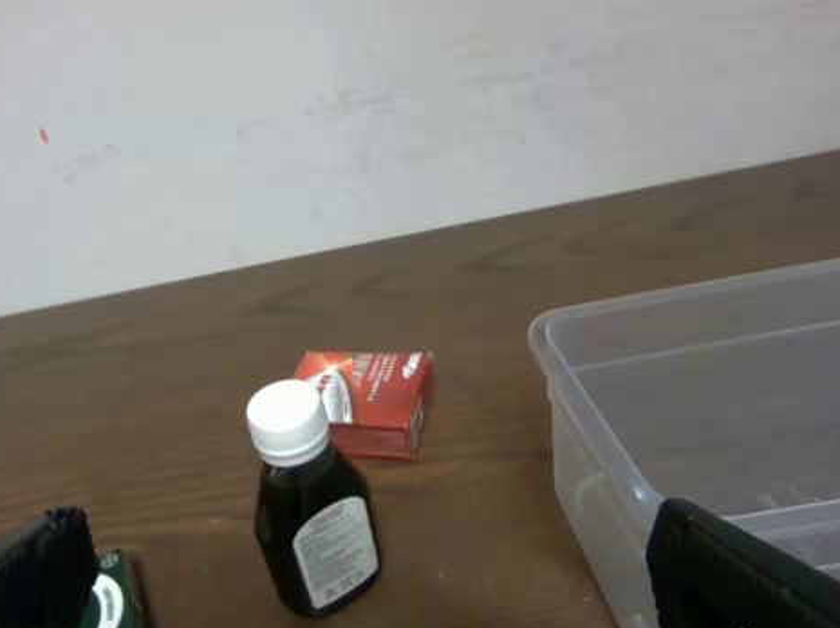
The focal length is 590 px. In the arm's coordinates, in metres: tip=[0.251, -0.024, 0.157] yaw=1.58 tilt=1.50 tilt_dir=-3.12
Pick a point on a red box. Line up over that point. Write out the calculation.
Red box: pixel (374, 385)
Spot straight below the gripper: below the image
Offset right in the image ~ -0.008 m
Offset up in the image ~ 0.219 m
Image right, in the arm's axes = (cos(yaw), sin(yaw)) = (cos(1.58), sin(1.58)) = (-0.009, 1.000)
Image up, in the arm's axes = (-sin(yaw), cos(yaw)) = (-1.000, -0.009)
Move = offset right * image right + offset up * image up = -0.008 * (-0.009, 1.000) + 0.219 * (-1.000, -0.009) = (-0.219, -0.010) m
Target = tip + move = (0.251, -0.024) + (-0.219, -0.010) = (0.032, -0.034) m
Length of the move = sqrt((-0.219)**2 + (-0.010)**2) = 0.219 m
Lined up before moving (within 0.02 m)? 0.219 >= 0.02, so no
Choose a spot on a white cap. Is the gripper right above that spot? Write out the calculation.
White cap: pixel (286, 408)
Spot straight below the gripper: below the image
Offset right in the image ~ -0.034 m
Offset up in the image ~ 0.110 m
Image right, in the arm's axes = (cos(yaw), sin(yaw)) = (cos(1.58), sin(1.58)) = (-0.009, 1.000)
Image up, in the arm's axes = (-sin(yaw), cos(yaw)) = (-1.000, -0.009)
Move = offset right * image right + offset up * image up = -0.034 * (-0.009, 1.000) + 0.110 * (-1.000, -0.009) = (-0.110, -0.035) m
Target = tip + move = (0.251, -0.024) + (-0.110, -0.035) = (0.141, -0.059) m
Length of the move = sqrt((-0.110)**2 + (-0.035)**2) = 0.115 m
Lined up (within 0.02 m)? 0.115 >= 0.02, so no
